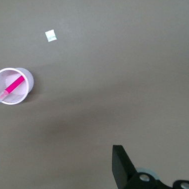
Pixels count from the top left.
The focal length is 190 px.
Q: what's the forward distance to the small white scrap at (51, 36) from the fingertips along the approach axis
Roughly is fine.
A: Around 0.39m.
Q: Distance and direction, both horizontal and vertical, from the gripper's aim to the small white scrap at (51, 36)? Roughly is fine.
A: Left 0.04m and up 0.14m.
